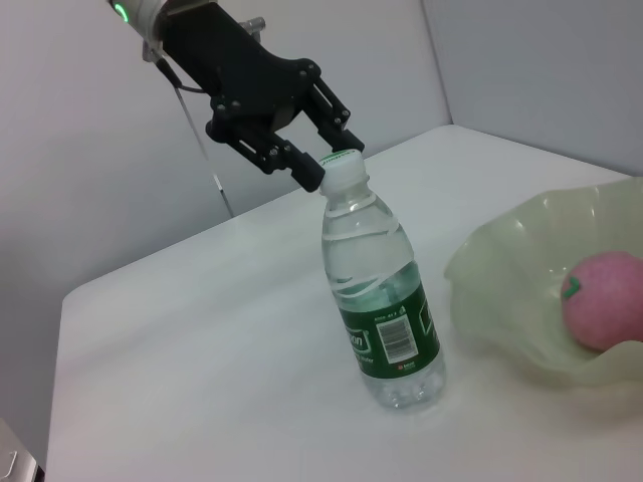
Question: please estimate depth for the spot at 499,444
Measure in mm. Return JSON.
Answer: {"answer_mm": 374}

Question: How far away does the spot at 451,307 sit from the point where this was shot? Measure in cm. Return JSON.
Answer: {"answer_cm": 42.1}

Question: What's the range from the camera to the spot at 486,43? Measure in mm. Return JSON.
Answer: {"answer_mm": 734}

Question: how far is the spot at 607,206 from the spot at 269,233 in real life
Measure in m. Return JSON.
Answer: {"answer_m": 0.407}

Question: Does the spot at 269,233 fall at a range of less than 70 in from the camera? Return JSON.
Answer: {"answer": true}

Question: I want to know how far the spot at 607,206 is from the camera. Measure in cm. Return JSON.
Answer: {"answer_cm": 48.8}

